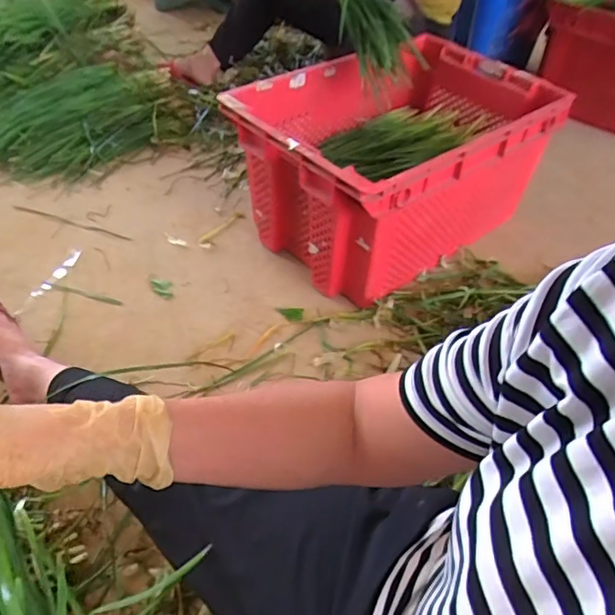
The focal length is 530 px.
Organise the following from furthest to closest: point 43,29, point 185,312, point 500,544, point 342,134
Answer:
point 43,29 > point 342,134 > point 185,312 > point 500,544

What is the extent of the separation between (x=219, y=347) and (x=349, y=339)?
242 mm

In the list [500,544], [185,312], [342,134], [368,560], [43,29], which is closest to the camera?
[500,544]

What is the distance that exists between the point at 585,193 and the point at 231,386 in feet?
3.45

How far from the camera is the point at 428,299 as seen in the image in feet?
3.43

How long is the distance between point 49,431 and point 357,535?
11.26 inches

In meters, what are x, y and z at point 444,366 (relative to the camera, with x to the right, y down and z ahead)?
(0.085, 0.037, 0.330)

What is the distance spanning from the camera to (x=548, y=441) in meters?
0.25

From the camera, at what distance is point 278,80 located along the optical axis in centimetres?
104.4

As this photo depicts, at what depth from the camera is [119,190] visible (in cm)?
128.0

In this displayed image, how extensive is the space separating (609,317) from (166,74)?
4.993ft

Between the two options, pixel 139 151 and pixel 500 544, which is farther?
pixel 139 151

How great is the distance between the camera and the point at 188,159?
54.92 inches

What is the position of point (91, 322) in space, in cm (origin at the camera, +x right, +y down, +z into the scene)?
(-40.8, 2.8, 100.4)

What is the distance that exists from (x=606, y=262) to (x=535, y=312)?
0.131 ft

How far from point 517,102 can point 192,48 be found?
3.846 ft

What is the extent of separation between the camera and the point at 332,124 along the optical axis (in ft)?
4.03

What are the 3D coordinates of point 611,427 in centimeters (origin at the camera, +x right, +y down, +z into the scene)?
(12.5, 4.9, 21.9)

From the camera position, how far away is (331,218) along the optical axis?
91.9 centimetres

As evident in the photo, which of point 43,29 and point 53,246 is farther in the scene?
point 43,29

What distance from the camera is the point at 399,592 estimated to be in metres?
0.38

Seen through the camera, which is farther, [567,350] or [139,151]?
[139,151]

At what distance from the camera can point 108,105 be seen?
4.630 feet
